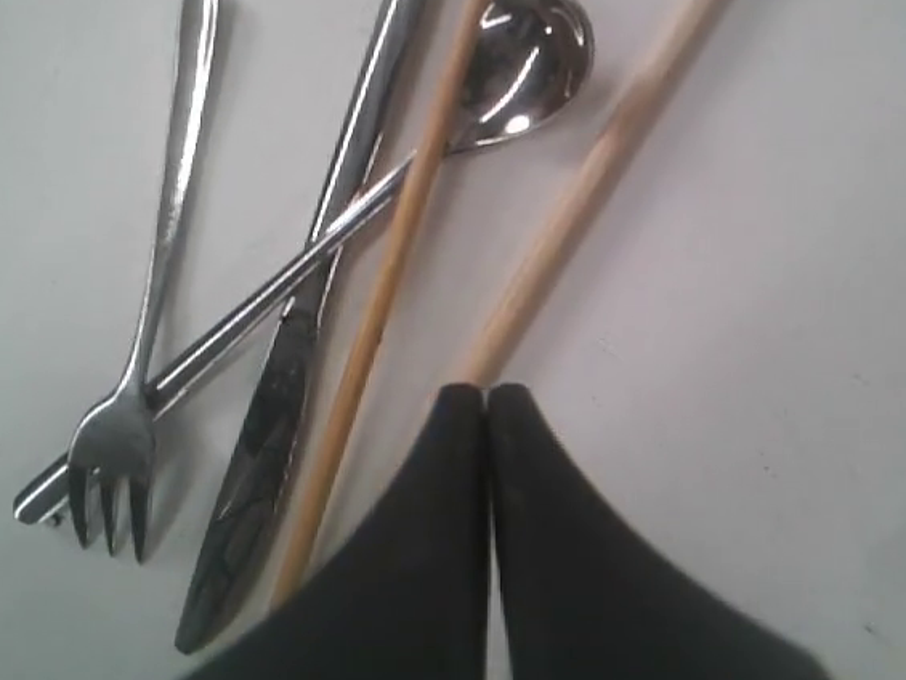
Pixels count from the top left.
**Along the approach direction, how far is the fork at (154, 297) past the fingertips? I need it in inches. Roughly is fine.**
4in

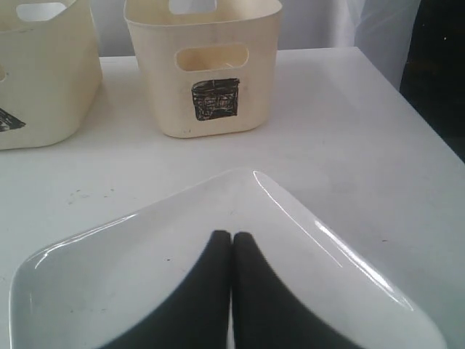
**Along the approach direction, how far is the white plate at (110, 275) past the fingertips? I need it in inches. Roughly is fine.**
6in

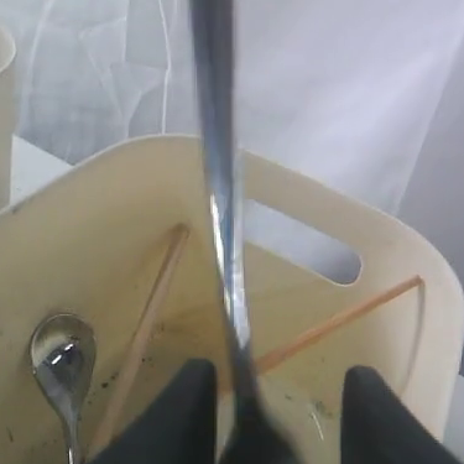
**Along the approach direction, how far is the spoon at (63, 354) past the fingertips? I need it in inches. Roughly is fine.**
7in

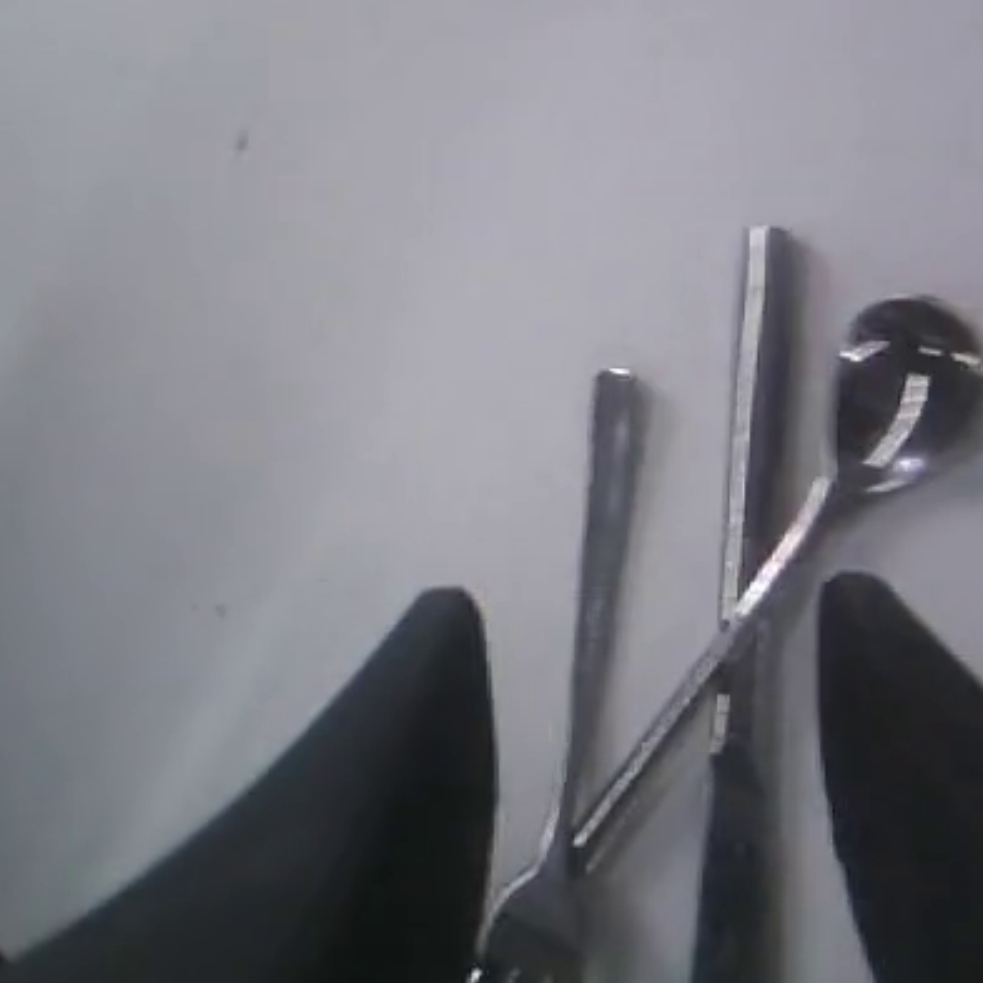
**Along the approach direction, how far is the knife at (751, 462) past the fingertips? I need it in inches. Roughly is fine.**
6in

